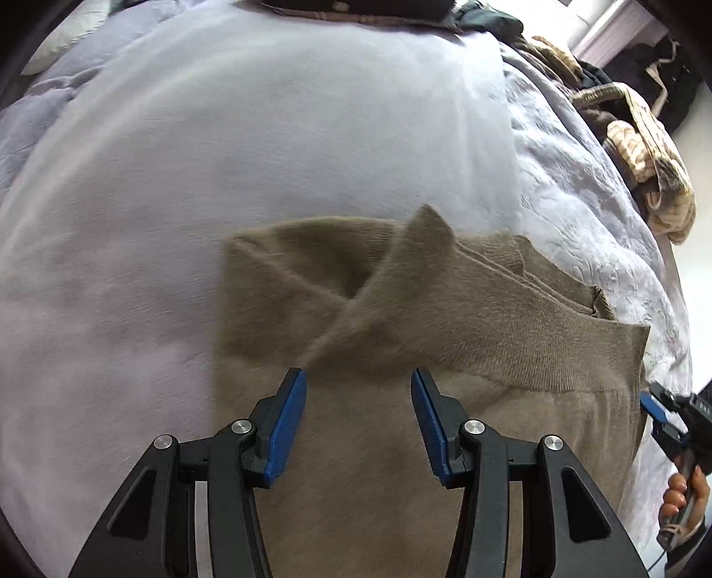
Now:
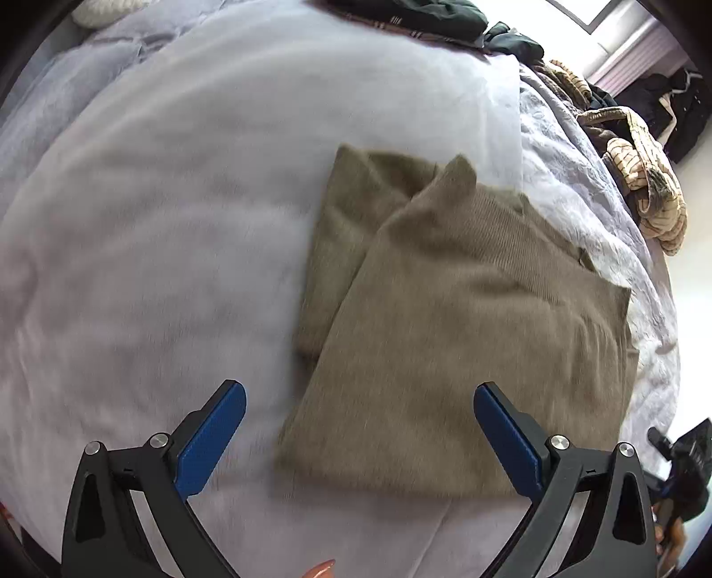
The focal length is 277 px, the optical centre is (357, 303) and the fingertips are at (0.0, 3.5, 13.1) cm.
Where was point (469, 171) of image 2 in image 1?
[440, 230]
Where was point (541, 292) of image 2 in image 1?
[544, 384]
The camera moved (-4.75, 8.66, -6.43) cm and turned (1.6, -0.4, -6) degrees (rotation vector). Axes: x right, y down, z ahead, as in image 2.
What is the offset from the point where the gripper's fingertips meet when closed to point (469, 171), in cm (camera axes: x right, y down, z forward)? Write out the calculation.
Same point in image 1: (440, 230)
Lens distortion: too large to triangulate
Depth by eye ≈ 21.8 cm
Right of the camera ≈ 10.2 cm
Down from the camera ≈ -12.1 cm
Offset = (right, down, depth) − fingertips = (10.2, -12.1, 21.8) − (0.0, 3.5, 13.1) = (10.2, -15.6, 8.7) cm
If I closed now, would that point be between the fingertips? no
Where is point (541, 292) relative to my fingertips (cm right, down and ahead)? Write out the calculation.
Same point in image 1: (544, 384)
Lens distortion: too large to triangulate
Depth by eye ≈ 22.7 cm
Right of the camera ≈ 18.0 cm
Down from the camera ≈ -1.0 cm
Offset = (right, down, depth) − fingertips = (18.0, -1.0, 22.7) − (0.0, 3.5, 13.1) = (18.0, -4.5, 9.6) cm
If I closed now, would that point be between the fingertips? no
